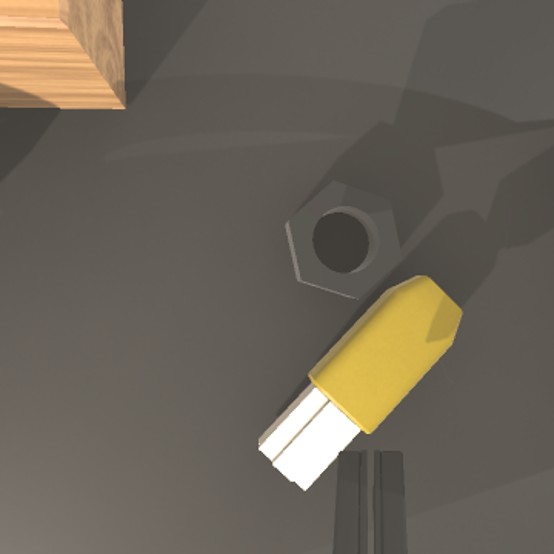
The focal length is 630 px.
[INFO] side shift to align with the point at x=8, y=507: Left 6.5cm.
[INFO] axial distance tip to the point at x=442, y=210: 5.4cm.
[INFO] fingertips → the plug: 2.2cm.
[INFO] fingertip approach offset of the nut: 4.3cm.
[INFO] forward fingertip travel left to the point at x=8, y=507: 0.9cm.
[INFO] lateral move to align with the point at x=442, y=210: Right 1.5cm.
